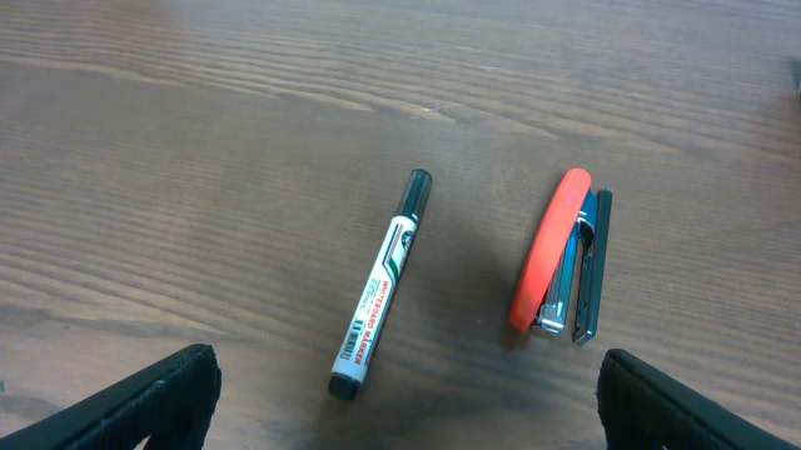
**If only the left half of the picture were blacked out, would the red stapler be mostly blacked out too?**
no

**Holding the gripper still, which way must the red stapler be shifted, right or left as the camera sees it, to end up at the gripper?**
left

